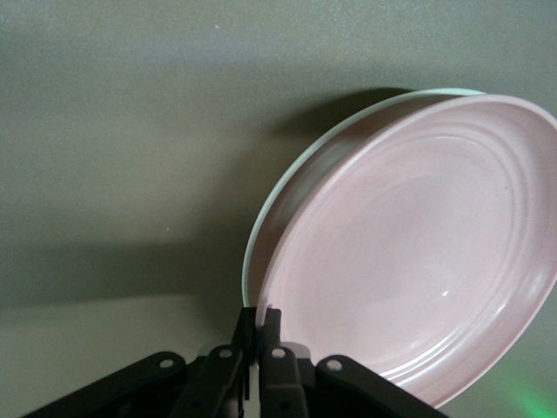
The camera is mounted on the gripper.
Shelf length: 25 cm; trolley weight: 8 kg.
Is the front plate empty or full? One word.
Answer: Empty
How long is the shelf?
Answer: The shelf is 25 cm long.
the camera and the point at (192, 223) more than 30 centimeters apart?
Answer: no
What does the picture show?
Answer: A black gripper is at the rim of a pale pink plate, with a whitish-green plate behind it, against a plain grey surface.
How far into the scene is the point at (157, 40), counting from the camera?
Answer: roughly 13.8 centimeters
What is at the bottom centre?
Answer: A black robot gripper
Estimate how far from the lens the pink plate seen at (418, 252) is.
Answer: roughly 19.7 centimeters
